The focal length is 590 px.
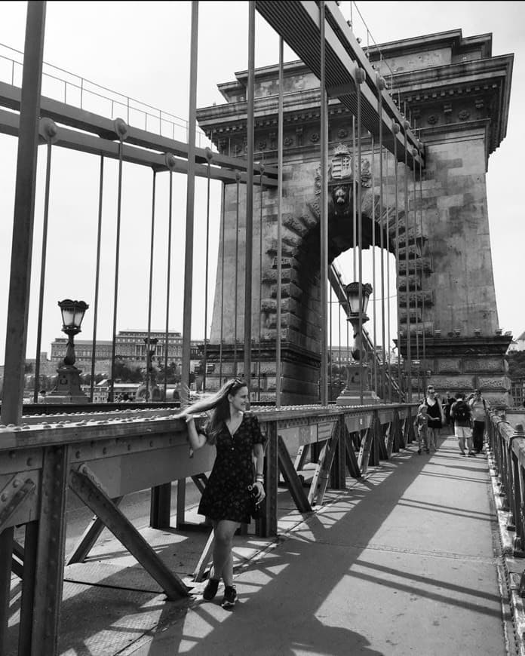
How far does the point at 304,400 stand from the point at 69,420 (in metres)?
17.2

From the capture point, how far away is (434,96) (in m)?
18.6

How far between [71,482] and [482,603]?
2.57 m

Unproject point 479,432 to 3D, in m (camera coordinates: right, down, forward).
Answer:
(4.55, 2.19, 12.41)

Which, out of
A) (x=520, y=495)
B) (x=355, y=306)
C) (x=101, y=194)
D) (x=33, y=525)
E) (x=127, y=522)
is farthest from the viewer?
(x=355, y=306)

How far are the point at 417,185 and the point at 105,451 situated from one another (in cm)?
1790

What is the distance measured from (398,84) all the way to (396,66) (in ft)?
6.55

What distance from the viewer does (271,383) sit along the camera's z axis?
19422mm

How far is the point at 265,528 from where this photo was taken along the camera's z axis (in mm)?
5191

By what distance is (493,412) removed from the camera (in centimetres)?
1116

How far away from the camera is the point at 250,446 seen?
12.3 ft

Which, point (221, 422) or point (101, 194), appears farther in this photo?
point (101, 194)

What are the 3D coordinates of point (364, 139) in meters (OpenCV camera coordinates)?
(3.42, -6.32, 19.78)

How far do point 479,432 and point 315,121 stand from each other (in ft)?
40.5

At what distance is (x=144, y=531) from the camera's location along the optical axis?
219 inches

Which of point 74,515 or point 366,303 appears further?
point 366,303

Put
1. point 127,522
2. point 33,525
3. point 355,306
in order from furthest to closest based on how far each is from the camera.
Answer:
1. point 355,306
2. point 127,522
3. point 33,525

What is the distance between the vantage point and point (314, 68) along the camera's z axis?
8922 mm

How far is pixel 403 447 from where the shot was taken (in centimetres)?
1377

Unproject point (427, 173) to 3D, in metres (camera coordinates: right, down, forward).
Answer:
(5.27, -4.95, 18.91)

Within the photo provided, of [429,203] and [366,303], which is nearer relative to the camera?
[366,303]

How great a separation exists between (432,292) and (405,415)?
5.10 m

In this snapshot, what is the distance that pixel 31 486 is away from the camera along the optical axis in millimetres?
2383
